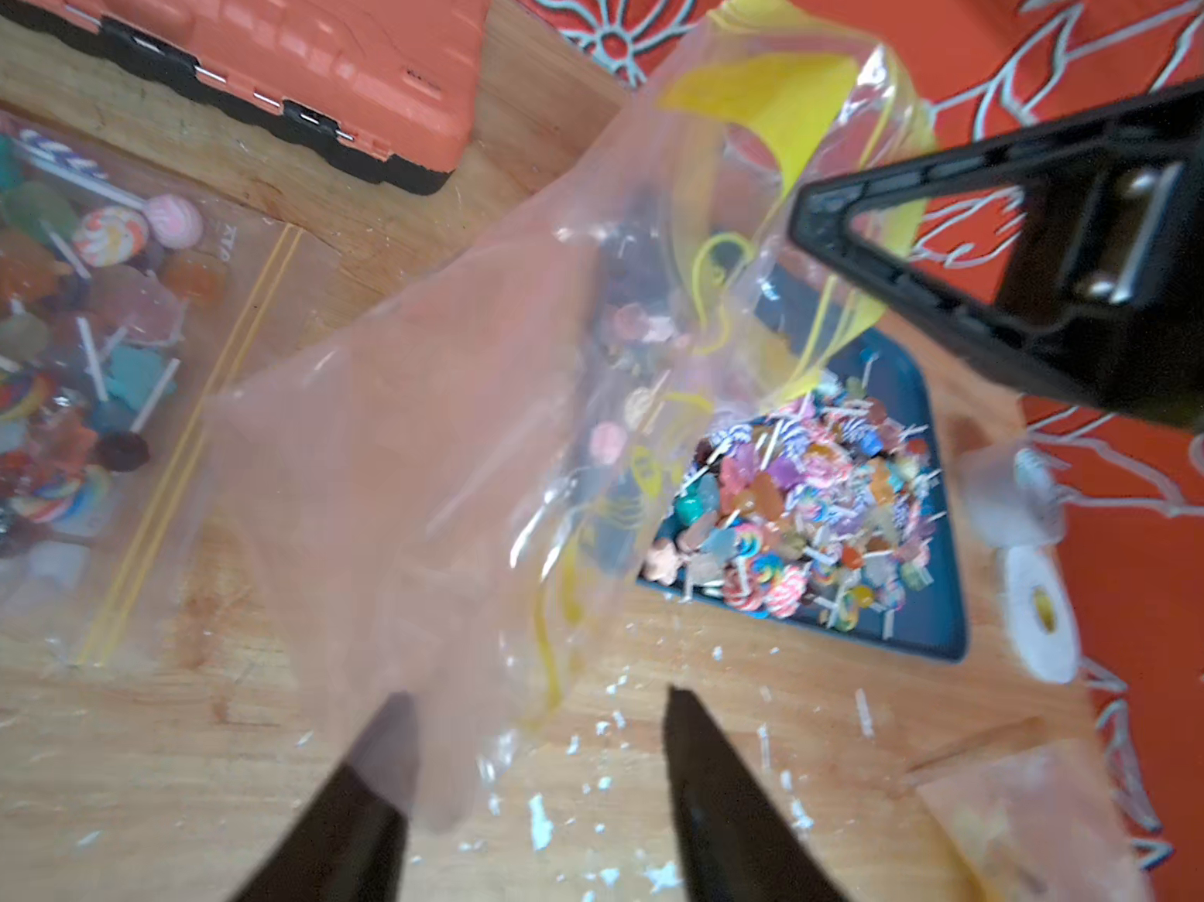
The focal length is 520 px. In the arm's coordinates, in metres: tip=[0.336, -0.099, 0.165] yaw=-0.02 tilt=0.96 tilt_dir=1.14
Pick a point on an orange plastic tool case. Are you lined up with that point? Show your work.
Orange plastic tool case: at (336, 59)
Spot straight below the gripper: (358, 676)
Offset right in the picture ≈ -0.051 m
Offset up in the picture ≈ 0.234 m
Picture right, in the arm's axes = (cos(yaw), sin(yaw)) = (cos(-0.02), sin(-0.02)) = (1.000, -0.020)
Picture up, in the arm's axes = (-sin(yaw), cos(yaw)) = (0.020, 1.000)
Move = offset right × picture right + offset up × picture up = -0.051 × (1.000, -0.020) + 0.234 × (0.020, 1.000) = (-0.046, 0.235) m
Target = tip + move = (0.336, -0.099) + (-0.046, 0.235) = (0.290, 0.136) m
Distance to move = √((-0.046)² + 0.235²) = 0.239 m
Lined up (within 0.02 m)? 0.239 ≥ 0.02, so no
